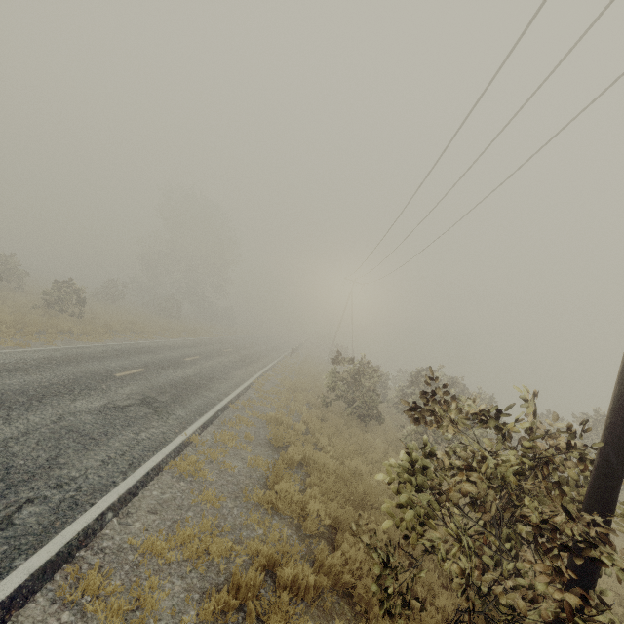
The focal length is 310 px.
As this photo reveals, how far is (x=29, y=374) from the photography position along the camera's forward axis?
873 centimetres

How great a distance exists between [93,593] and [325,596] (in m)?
3.05

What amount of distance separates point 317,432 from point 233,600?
7408mm

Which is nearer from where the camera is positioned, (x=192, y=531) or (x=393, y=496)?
(x=192, y=531)

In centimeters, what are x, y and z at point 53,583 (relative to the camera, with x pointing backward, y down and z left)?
(-358, 312, 297)

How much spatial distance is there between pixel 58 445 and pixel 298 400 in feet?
32.8

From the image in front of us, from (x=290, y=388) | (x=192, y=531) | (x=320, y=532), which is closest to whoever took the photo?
(x=192, y=531)

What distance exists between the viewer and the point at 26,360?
32.6 ft

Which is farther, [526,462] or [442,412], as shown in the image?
[442,412]

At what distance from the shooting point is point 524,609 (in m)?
3.34

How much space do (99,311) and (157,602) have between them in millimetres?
26985

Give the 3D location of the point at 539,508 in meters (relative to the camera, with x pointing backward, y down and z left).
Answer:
(-3.70, 2.33, -2.70)

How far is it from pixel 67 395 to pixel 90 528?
4.98 m

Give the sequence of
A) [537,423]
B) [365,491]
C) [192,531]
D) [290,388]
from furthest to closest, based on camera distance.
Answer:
[290,388], [365,491], [192,531], [537,423]

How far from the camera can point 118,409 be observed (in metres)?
8.15

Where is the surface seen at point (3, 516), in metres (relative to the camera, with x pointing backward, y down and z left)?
(-4.07, 2.66, 4.02)

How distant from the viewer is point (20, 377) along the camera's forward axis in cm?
836

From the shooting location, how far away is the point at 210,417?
32.1 feet

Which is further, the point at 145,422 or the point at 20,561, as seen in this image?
the point at 145,422

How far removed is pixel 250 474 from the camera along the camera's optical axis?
24.1ft

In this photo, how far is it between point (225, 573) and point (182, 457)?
9.88 ft
